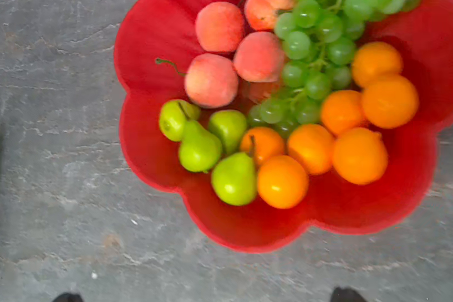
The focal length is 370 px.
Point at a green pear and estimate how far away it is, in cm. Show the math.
Pixel: (201, 146)
Endpoints: (195, 171), (205, 129)
Apparent span = √((205 − 195)² + (171 − 129)²) = 43 px
Actual span ≈ 2.9 cm
Depth = focal length × actual span / apparent span = 370 × 2.9 / 43 = 25.0 cm
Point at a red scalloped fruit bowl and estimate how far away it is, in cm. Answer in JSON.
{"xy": [437, 35], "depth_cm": 24.1}
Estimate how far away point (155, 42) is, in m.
0.321
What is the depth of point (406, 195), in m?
0.209
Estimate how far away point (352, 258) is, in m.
0.254
